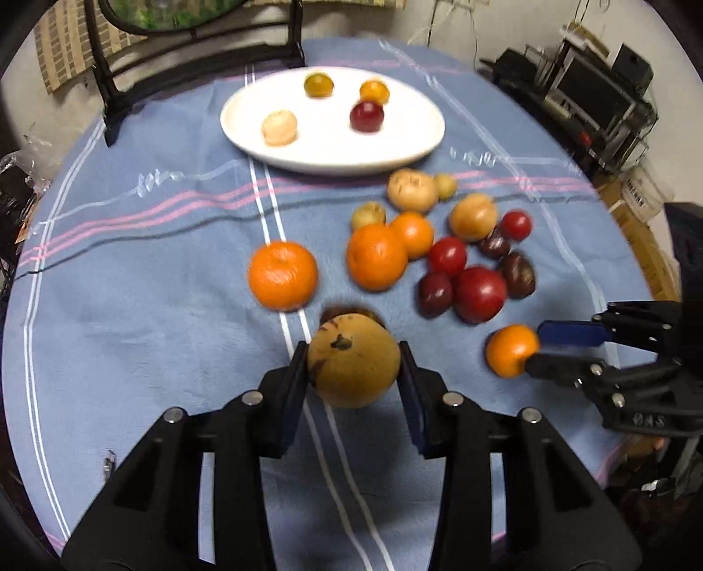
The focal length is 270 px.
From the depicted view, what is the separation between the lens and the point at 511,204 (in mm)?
255

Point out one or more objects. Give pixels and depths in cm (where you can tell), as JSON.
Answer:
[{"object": "black stand", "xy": [110, 88]}, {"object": "yellow-brown fruit", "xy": [354, 365], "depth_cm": 9.8}, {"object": "dark fruit", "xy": [352, 310]}, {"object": "white oval plate", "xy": [334, 165], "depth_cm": 20.3}]

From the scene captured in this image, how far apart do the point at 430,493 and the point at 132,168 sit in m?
0.428

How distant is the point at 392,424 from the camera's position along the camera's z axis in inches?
5.96

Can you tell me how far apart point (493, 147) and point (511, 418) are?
14.05 inches

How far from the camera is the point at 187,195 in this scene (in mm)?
211

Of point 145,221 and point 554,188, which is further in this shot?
point 554,188

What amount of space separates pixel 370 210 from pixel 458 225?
0.075 meters

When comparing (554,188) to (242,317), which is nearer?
(242,317)

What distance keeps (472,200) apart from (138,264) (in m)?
0.288

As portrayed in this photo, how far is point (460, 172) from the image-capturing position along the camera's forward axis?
0.267 meters

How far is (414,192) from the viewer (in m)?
0.214

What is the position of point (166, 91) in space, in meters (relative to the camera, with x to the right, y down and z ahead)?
(-0.322, -0.326, 0.301)

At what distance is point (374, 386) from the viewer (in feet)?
0.322

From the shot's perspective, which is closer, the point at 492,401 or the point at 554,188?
the point at 492,401

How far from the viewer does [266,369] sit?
0.521 ft

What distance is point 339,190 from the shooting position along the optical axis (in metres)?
0.233

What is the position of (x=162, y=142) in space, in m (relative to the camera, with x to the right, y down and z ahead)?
(-0.240, -0.173, 0.248)
